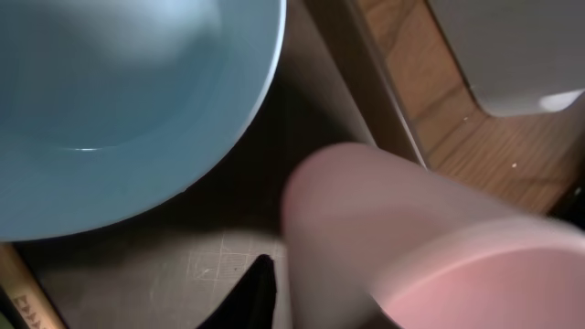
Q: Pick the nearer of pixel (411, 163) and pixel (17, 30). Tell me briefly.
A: The closer one is pixel (17, 30).
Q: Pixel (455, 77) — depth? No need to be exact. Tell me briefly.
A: Somewhere near 167 mm.
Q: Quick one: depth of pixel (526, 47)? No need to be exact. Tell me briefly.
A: Close to 136 mm.
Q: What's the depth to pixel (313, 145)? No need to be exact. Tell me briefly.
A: Its depth is about 138 mm.
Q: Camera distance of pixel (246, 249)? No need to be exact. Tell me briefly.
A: The depth is 135 mm.
